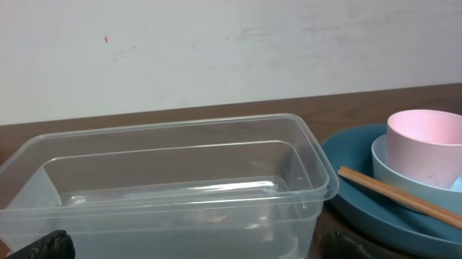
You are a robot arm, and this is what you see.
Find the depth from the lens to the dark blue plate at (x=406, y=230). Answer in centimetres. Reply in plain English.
About 22.8 centimeters from the camera.

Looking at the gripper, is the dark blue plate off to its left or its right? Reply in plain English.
For the dark blue plate, it's right.

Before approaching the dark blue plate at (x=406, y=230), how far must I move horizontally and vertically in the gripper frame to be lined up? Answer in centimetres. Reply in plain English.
The gripper should go 17.9 centimeters to the right and 9.1 centimeters down.

